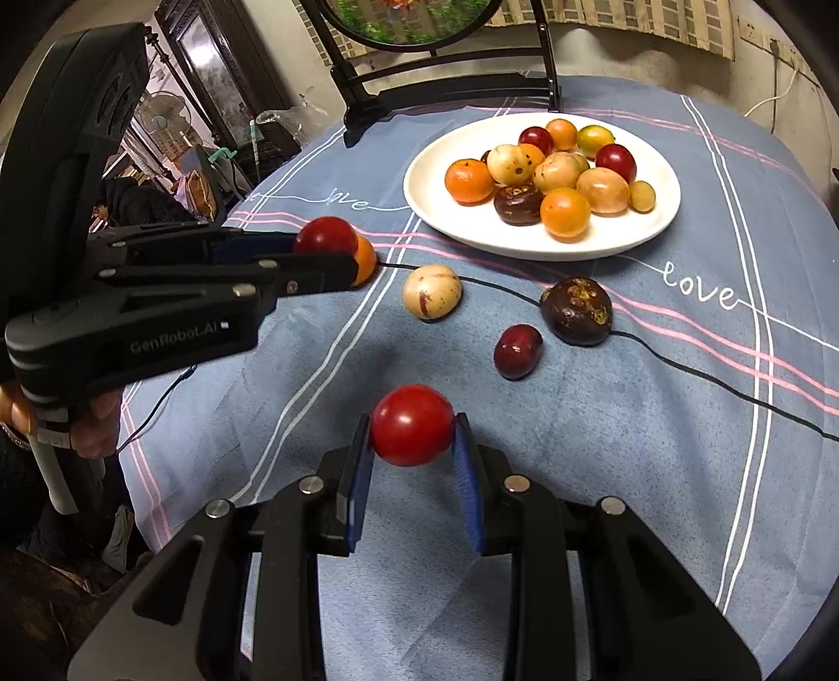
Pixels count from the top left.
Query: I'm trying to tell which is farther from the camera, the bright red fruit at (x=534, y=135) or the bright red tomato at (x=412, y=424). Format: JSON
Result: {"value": "bright red fruit"}
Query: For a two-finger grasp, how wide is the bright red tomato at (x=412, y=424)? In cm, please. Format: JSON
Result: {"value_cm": 2.9}
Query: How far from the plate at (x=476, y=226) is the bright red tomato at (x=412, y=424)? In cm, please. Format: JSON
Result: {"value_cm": 19.9}
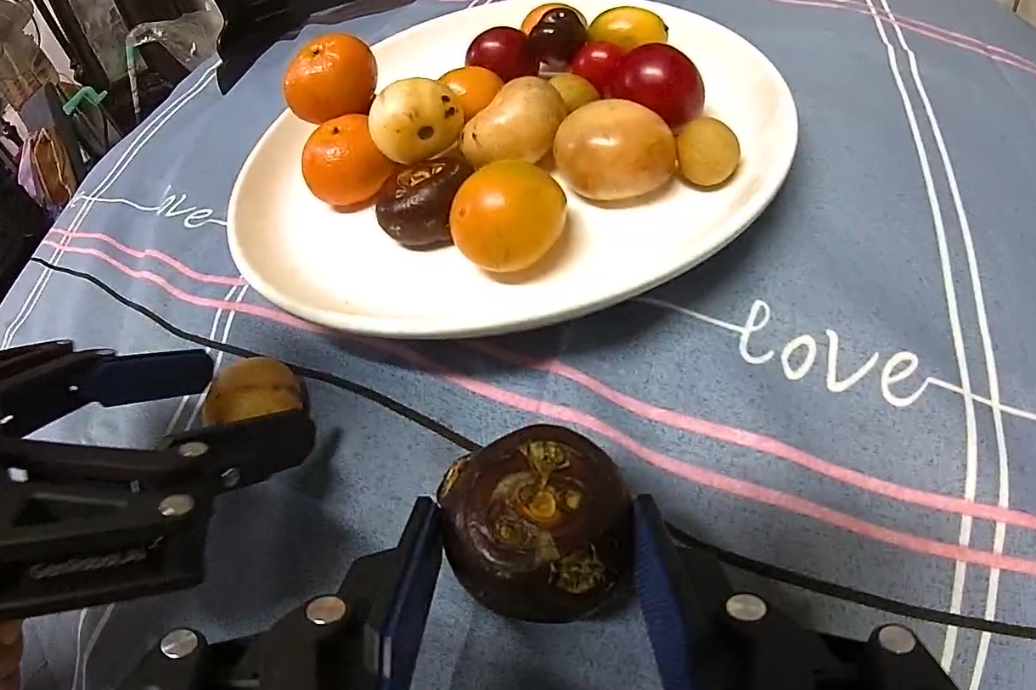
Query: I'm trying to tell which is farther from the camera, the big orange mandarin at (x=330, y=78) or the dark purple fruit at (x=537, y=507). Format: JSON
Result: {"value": "big orange mandarin"}
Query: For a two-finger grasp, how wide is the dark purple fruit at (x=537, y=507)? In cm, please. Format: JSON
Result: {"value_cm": 4.2}
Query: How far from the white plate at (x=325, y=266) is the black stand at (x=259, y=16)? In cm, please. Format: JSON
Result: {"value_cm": 41.5}
